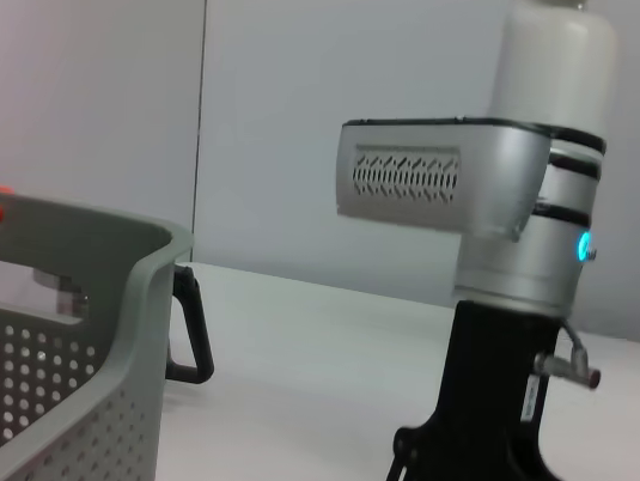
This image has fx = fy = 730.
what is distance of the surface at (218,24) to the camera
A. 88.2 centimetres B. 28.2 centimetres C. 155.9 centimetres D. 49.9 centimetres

A

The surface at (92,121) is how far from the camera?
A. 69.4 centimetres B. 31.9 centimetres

A

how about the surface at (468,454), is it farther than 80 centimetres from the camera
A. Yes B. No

B

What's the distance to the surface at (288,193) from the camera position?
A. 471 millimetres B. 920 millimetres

B

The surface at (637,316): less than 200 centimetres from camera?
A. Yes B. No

A

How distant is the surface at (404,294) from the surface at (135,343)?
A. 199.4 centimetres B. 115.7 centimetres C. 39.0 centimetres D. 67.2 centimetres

D

